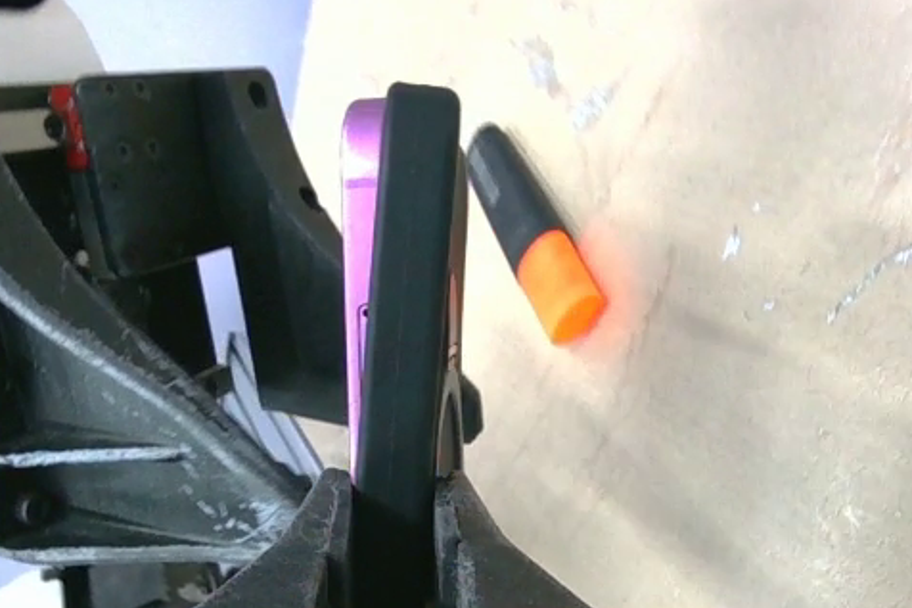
<question>Give your best guess for how wide the orange-tipped marker is. Use inches. Leave out the unit.</question>
<answer>0.9</answer>
<question>From the camera, how far is the orange-tipped marker, in inches? Leave out the unit.</question>
<answer>11.9</answer>
